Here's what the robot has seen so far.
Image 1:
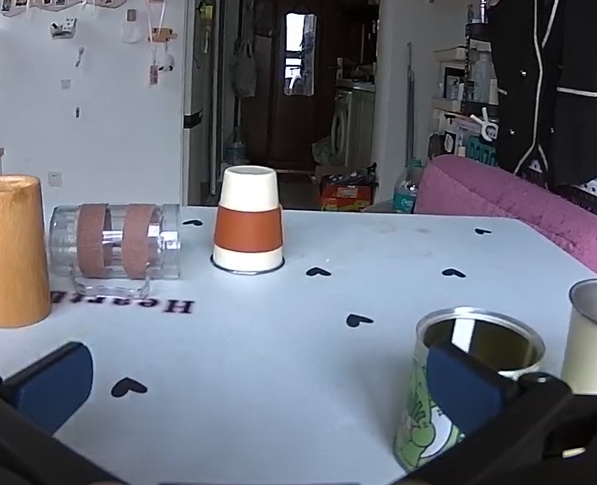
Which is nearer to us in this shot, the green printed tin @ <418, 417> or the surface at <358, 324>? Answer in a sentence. Between the green printed tin @ <418, 417> and the surface at <358, 324>, the one closer to the camera is the green printed tin @ <418, 417>.
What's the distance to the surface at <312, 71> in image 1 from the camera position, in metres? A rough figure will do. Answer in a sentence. Along the camera's viewing axis, the surface at <312, 71> in image 1 is 4.5 m out.
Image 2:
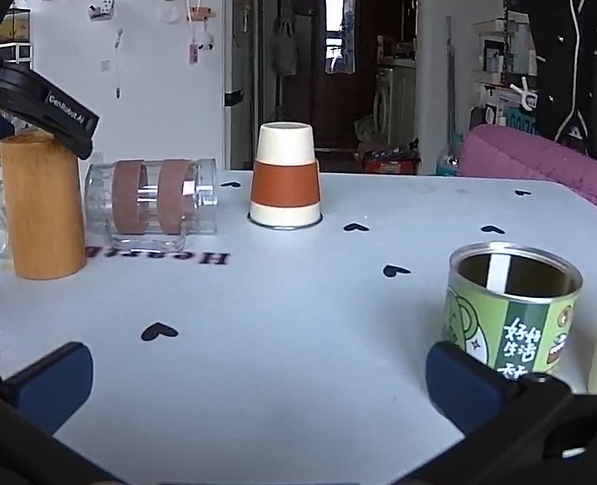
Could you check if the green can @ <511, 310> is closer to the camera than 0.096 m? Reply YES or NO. NO
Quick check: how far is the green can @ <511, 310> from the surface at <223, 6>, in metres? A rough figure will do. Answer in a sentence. The direct distance between the green can @ <511, 310> and the surface at <223, 6> works out to 2.5 m.
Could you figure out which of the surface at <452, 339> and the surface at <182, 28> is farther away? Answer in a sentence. As for the surface at <452, 339> and the surface at <182, 28>, the farther away is the surface at <182, 28>.
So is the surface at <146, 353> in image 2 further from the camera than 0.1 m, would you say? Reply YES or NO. YES
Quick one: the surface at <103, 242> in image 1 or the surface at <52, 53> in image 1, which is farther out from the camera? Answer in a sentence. Comparing the surface at <52, 53> in image 1 with the surface at <103, 242> in image 1, the object at greater depth is the surface at <52, 53> in image 1.
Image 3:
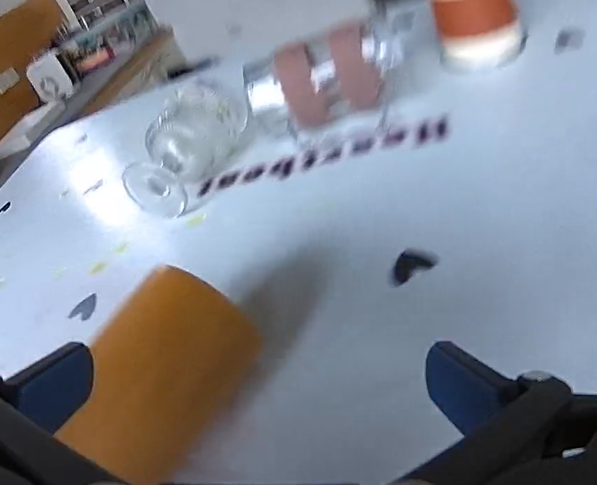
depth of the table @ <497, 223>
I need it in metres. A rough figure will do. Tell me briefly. The depth at the table @ <497, 223> is 0.3 m.
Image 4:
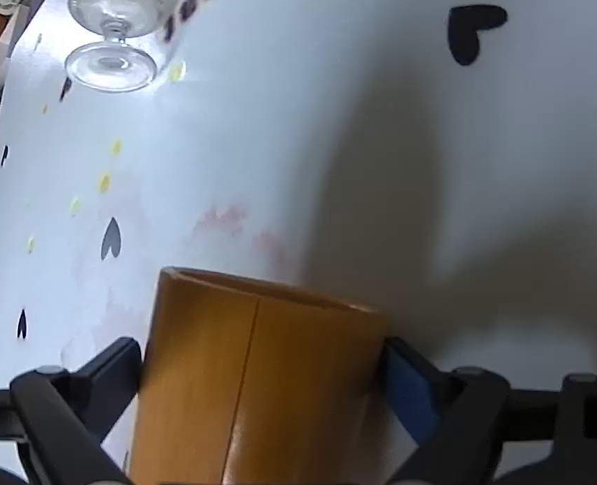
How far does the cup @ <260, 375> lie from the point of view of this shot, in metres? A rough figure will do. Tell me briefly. The cup @ <260, 375> is at a depth of 0.1 m.
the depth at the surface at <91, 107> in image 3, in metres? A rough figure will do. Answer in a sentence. The depth at the surface at <91, 107> in image 3 is 1.9 m.
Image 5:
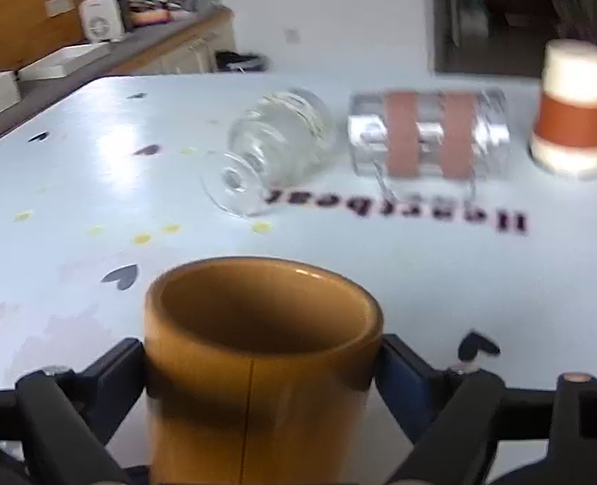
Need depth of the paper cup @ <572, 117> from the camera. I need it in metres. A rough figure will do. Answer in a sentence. The paper cup @ <572, 117> has a depth from the camera of 0.4 m.
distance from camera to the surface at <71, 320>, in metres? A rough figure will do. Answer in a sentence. The distance from the camera to the surface at <71, 320> is 0.3 m.
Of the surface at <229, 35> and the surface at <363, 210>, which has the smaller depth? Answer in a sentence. Weighing the surface at <229, 35> against the surface at <363, 210> for camera distance, the nearer is the surface at <363, 210>.
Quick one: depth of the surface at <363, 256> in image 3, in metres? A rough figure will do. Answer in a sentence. The distance between the lens and the surface at <363, 256> in image 3 is 0.3 m.
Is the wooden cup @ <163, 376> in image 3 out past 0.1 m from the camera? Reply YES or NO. YES
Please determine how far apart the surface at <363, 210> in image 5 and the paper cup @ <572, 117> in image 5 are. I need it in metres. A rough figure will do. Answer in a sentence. The 3D distance between the surface at <363, 210> in image 5 and the paper cup @ <572, 117> in image 5 comes to 0.2 m.
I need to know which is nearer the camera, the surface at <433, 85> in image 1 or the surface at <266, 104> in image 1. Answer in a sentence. From the camera's viewpoint, the closer of the surface at <433, 85> in image 1 and the surface at <266, 104> in image 1 is the surface at <433, 85> in image 1.
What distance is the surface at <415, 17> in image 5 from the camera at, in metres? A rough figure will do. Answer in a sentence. The camera's distance to the surface at <415, 17> in image 5 comes out to 2.3 m.
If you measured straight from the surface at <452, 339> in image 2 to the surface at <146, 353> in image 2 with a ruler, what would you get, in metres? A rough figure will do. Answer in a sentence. The distance from the surface at <452, 339> in image 2 to the surface at <146, 353> in image 2 is 0.2 m.
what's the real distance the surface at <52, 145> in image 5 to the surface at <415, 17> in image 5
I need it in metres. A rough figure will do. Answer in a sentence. A straight line from the surface at <52, 145> in image 5 to the surface at <415, 17> in image 5 would be 2.2 m long.
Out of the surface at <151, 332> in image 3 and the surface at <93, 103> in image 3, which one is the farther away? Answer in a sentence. Of the surface at <151, 332> in image 3 and the surface at <93, 103> in image 3, the camera is farther from the surface at <93, 103> in image 3.
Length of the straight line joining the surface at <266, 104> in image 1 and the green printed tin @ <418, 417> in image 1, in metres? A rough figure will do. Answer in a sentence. The direct distance between the surface at <266, 104> in image 1 and the green printed tin @ <418, 417> in image 1 works out to 4.5 m.
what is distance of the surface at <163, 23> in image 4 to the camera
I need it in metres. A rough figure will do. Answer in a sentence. The depth of the surface at <163, 23> in image 4 is 0.3 m.
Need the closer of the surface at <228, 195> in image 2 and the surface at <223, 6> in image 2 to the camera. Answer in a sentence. Measured from the camera, the closer of the surface at <228, 195> in image 2 and the surface at <223, 6> in image 2 is the surface at <228, 195> in image 2.
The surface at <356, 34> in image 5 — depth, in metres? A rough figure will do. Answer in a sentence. Measured from the camera, the surface at <356, 34> in image 5 is 2.5 m away.
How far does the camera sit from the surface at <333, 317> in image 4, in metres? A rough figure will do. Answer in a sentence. The distance between the lens and the surface at <333, 317> in image 4 is 0.1 m.
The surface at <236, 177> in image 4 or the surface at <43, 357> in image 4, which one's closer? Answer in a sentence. When the surface at <43, 357> in image 4 and the surface at <236, 177> in image 4 are compared by distance to the camera, the closer is the surface at <236, 177> in image 4.
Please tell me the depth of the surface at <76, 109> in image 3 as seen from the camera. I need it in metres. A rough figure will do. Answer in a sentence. Seen from the camera, the surface at <76, 109> in image 3 lies at a depth of 1.9 m.
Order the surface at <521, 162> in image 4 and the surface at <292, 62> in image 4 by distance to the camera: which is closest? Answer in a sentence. For the surface at <521, 162> in image 4 versus the surface at <292, 62> in image 4, closer to the camera is the surface at <521, 162> in image 4.
